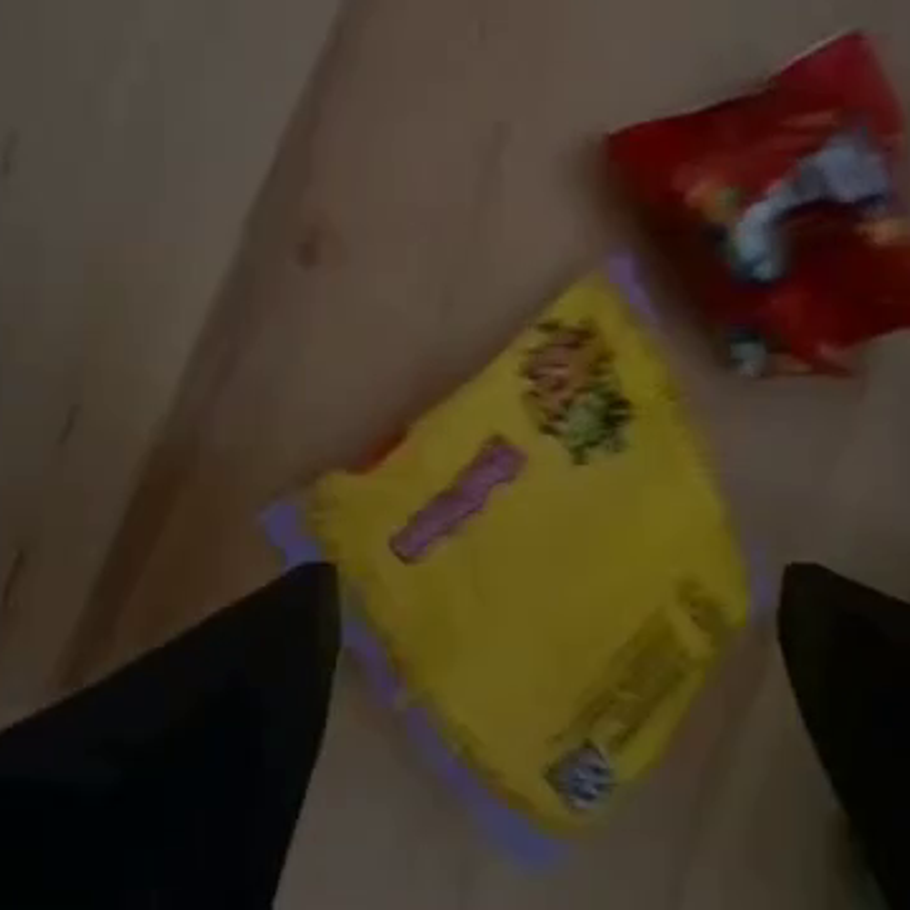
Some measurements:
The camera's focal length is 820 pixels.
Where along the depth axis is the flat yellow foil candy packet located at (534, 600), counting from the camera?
13.1 centimeters
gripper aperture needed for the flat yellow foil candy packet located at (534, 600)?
6.6 centimeters
